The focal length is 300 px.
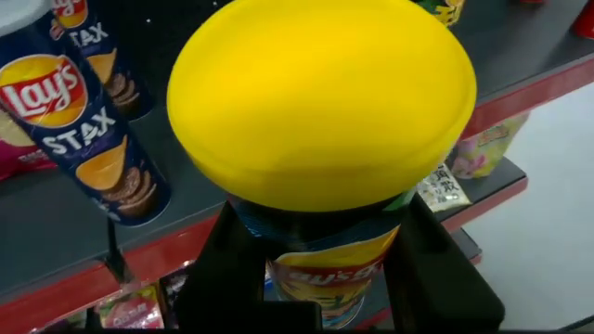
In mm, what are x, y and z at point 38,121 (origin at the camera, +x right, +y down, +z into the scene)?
(-177, -35, 208)

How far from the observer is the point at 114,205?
0.285 meters

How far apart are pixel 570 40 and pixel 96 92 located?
0.636 meters

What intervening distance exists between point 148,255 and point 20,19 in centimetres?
21.5

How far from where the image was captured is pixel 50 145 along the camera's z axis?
8.83 inches

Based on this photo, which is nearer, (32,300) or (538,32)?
(32,300)

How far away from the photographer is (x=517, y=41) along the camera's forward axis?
479mm

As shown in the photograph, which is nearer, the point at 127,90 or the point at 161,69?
the point at 127,90

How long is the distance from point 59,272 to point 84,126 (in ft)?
0.538

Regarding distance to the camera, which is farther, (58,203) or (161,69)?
(161,69)

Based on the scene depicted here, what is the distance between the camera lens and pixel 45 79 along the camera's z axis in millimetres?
197

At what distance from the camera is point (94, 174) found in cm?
25.2

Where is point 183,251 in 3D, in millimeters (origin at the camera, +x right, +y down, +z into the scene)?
(-117, 83, 315)

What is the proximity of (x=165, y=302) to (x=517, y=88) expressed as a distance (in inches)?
29.54

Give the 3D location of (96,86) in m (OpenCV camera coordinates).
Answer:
(-0.148, -0.063, 0.223)

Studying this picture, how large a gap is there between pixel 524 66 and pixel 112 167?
53.2cm

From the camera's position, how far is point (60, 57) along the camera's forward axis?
0.200 m

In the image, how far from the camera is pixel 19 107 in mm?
198

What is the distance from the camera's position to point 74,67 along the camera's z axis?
0.208 metres

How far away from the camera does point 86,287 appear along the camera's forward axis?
29.7cm

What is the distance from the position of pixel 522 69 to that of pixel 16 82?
557 mm

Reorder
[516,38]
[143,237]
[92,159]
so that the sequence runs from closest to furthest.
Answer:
[92,159]
[143,237]
[516,38]

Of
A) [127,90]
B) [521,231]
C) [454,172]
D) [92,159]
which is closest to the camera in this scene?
[92,159]
